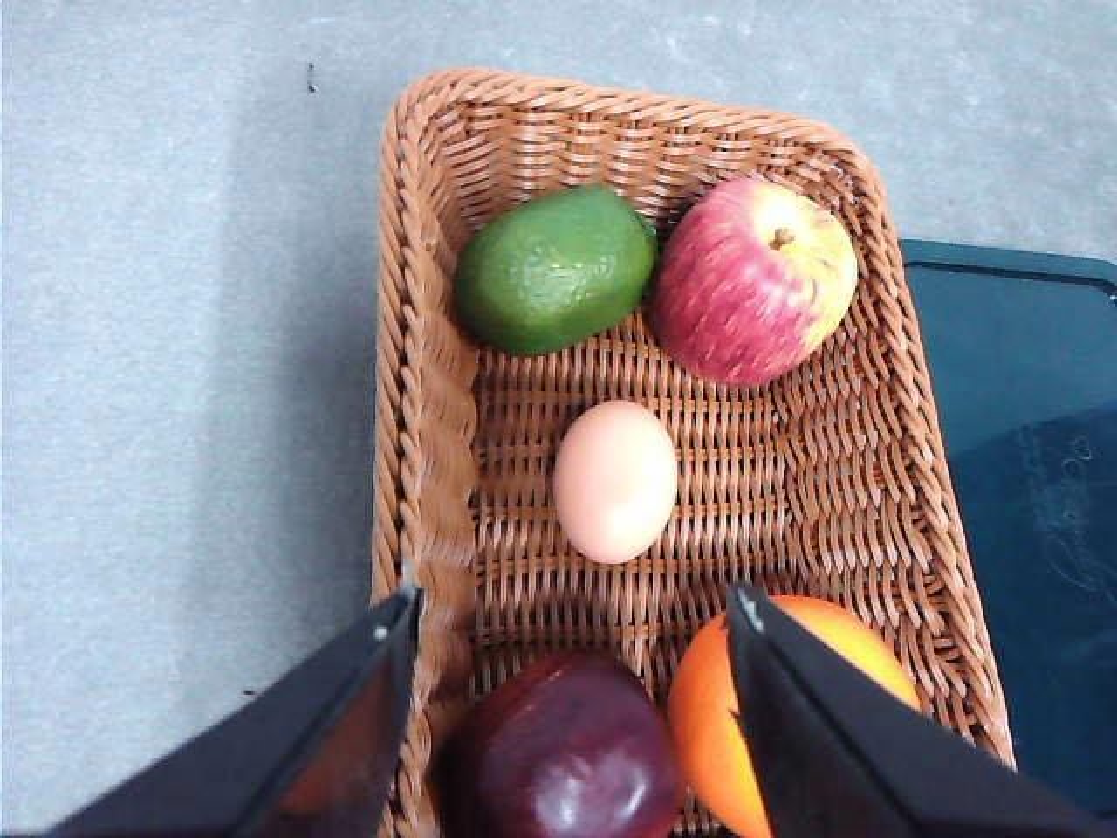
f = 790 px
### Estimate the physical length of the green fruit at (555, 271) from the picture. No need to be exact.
At full length, the green fruit at (555, 271) measures close to 77 mm.

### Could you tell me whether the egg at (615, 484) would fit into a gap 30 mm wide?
No

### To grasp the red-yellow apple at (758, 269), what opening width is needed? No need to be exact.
To grasp the red-yellow apple at (758, 269), the gripper must open about 68 mm.

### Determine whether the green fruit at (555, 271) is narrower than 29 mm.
No

